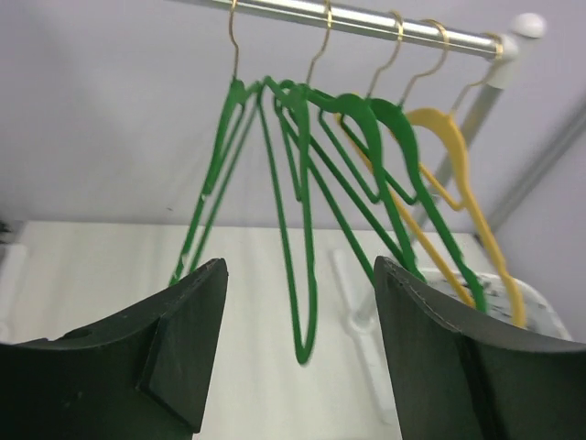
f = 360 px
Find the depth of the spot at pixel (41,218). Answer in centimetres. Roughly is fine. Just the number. 74
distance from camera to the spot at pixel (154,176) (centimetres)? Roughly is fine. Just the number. 71
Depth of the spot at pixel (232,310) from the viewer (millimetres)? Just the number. 691
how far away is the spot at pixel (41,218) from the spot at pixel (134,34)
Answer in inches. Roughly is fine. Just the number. 18
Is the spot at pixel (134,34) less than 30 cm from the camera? no
